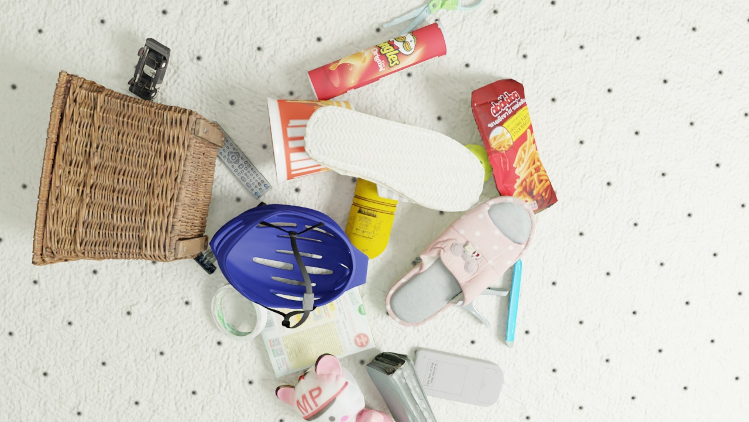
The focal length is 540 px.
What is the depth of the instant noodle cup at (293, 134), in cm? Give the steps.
Edges: (267, 109), (353, 109)
Actual size across the line of sight ≈ 12.6 cm
Size in the image = 353 - 267 = 86 px
Depth = focal length × actual size / size in the image = 540 × 12.6 / 86 = 79.1 cm
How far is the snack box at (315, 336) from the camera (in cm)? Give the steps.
Edges: (265, 347), (367, 315)
Actual size across the line of sight ≈ 17.1 cm
Size in the image = √((367 - 265)² + (347 - 315)²) = 107 px
Depth = focal length × actual size / size in the image = 540 × 17.1 / 107 = 86.3 cm
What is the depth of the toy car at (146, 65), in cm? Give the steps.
Edges: (158, 41), (140, 97)
Actual size across the line of sight ≈ 8.7 cm
Size in the image = √((158 - 140)² + (97 - 41)²) = 59 px
Depth = focal length × actual size / size in the image = 540 × 8.7 / 59 = 79.6 cm
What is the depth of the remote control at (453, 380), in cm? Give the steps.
Edges: (414, 365), (503, 382)
Actual size across the line of sight ≈ 15.0 cm
Size in the image = √((503 - 414)² + (382 - 365)²) = 91 px
Depth = focal length × actual size / size in the image = 540 × 15.0 / 91 = 89.0 cm
